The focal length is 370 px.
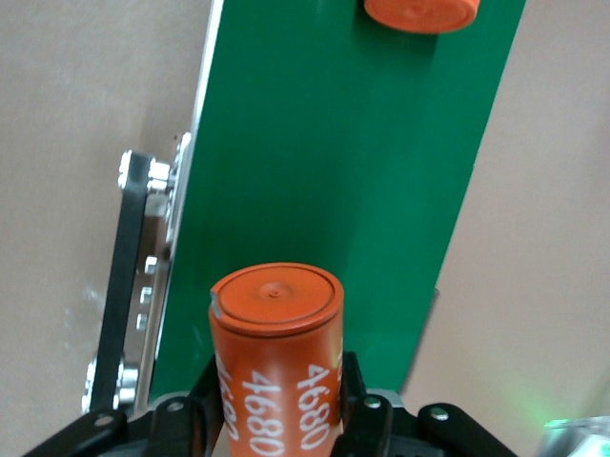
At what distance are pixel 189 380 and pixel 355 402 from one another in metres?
0.103

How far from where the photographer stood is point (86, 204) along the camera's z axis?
0.208 metres

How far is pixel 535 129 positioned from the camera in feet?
1.026

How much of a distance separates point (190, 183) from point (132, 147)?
0.250 ft

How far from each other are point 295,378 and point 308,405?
11mm

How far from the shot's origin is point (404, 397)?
0.338 meters

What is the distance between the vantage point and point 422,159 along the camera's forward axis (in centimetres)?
19.1

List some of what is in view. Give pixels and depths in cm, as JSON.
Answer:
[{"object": "orange cylinder", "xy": [277, 358], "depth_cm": 10.8}]

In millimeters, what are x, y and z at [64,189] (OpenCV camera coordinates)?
(-135, -24, 203)

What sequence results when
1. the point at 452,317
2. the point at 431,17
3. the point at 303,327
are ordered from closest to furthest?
the point at 303,327 → the point at 431,17 → the point at 452,317

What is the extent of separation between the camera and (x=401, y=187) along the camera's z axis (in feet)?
0.628

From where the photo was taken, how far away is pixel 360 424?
10.1 cm

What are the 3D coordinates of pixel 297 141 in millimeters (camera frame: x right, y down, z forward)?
(-5, -42, 169)

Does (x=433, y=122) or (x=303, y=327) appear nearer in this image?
(x=303, y=327)

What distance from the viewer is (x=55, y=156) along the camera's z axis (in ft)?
0.647

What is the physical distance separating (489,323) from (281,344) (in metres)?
0.313

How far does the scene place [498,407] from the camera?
1.297 ft

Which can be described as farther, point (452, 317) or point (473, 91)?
point (452, 317)
